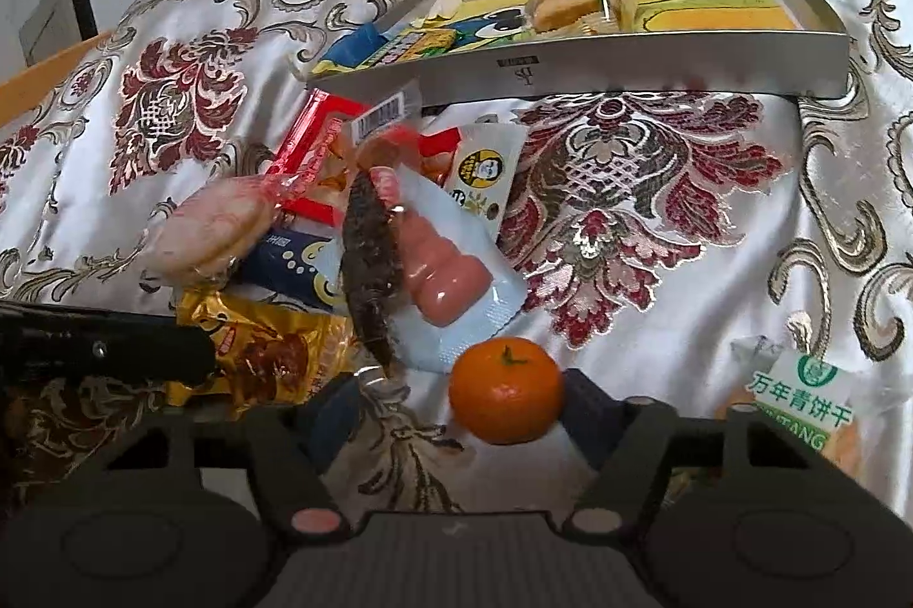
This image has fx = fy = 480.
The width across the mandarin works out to 1.3 inches.
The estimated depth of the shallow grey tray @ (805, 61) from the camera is 6.8 inches.
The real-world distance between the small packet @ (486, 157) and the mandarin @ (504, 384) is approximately 4.7 inches.
